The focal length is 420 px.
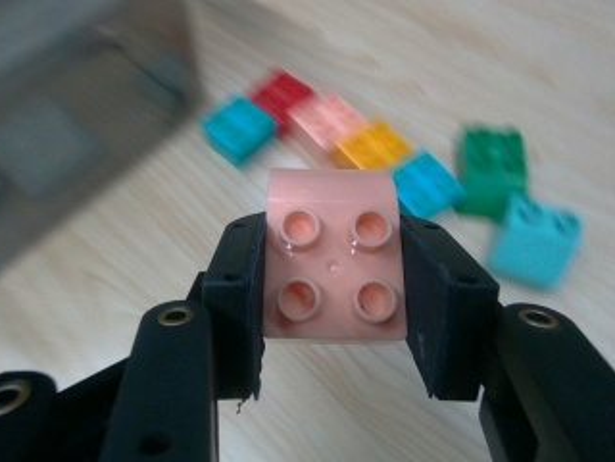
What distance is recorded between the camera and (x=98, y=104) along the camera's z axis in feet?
0.895

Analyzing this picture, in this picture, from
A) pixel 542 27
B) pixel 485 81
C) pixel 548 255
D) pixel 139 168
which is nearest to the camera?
pixel 548 255

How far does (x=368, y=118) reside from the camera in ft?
0.867

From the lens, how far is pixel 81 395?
0.205 feet

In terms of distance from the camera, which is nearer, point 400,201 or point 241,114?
point 400,201

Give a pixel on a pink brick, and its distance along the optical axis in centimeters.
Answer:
(335,255), 10.2 centimeters

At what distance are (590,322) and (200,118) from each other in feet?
0.799

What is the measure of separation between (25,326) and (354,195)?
193 mm

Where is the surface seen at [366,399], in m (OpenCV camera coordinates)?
(0.026, 0.076, 0.190)

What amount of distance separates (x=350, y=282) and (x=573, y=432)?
5.5 cm

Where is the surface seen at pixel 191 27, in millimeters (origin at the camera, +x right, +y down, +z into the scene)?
(-87, -152, 308)

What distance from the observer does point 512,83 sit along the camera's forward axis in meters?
0.275

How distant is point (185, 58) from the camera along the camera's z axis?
293mm

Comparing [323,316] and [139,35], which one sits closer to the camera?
[323,316]

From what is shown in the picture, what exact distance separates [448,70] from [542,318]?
0.812 feet

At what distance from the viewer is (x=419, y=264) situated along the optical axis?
88mm

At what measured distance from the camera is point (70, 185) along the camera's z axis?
0.244 meters

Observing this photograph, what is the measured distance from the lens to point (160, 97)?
27.5 centimetres
